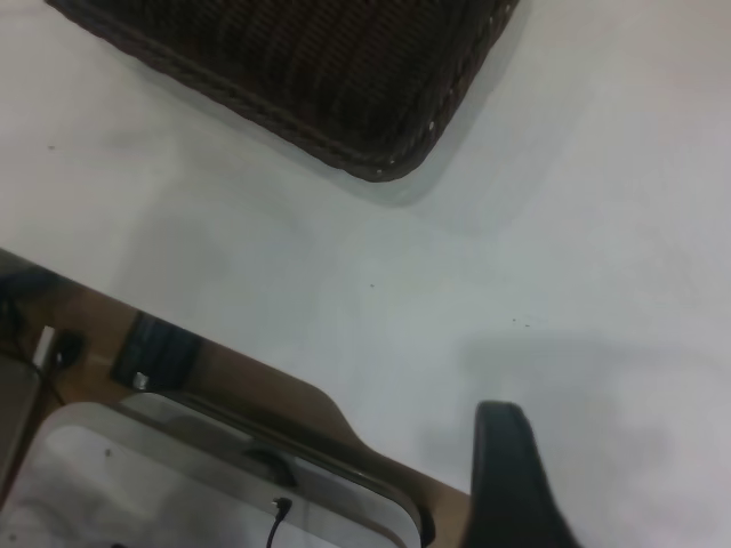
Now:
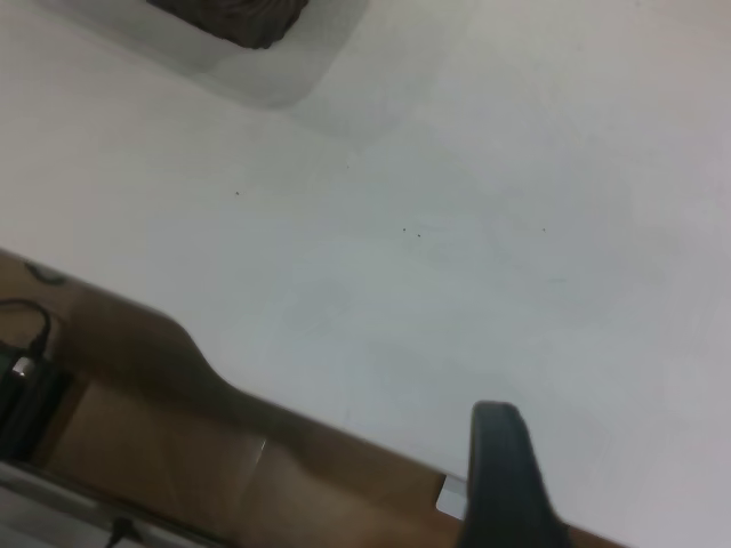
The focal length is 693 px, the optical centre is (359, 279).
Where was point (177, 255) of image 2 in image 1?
[325, 343]
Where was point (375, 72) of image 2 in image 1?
[489, 168]
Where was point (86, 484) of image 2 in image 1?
[233, 407]
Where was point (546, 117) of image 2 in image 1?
[651, 207]
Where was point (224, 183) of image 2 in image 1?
[360, 279]
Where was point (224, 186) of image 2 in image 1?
[360, 282]
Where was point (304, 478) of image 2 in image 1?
hidden
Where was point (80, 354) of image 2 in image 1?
hidden
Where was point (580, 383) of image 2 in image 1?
[670, 457]
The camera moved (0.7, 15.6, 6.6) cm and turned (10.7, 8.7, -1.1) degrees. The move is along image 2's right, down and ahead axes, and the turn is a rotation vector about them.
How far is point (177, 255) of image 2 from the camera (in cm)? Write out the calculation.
Match in image 1: (325, 343)
Lens distortion: small
Without the rotation = (325, 343) rotated by (-10.7, -8.7, 1.1) degrees = (212, 479)
Disparity in y = 479 - 255 = 224 px
Pixels from centre = 479 - 279 = 200 px
Depth = (focal length · move down - pixels from centre · move ahead) / disparity = (693 · 15.6 - 200 · 6.6) / 224 = (10810.8 - 1320) / 224 = 9490.8 / 224 = 42.4 cm
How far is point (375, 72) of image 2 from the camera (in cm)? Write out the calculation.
Match in image 1: (489, 168)
Lens distortion: small
Without the rotation = (489, 168) rotated by (-10.7, -8.7, 1.1) degrees = (382, 301)
Disparity in y = 301 - 72 = 229 px
Pixels from centre = 301 - 279 = 22 px
Depth = (focal length · move down - pixels from centre · move ahead) / disparity = (693 · 15.6 - 22 · 6.6) / 229 = (10810.8 - 145.2) / 229 = 10665.6 / 229 = 46.6 cm
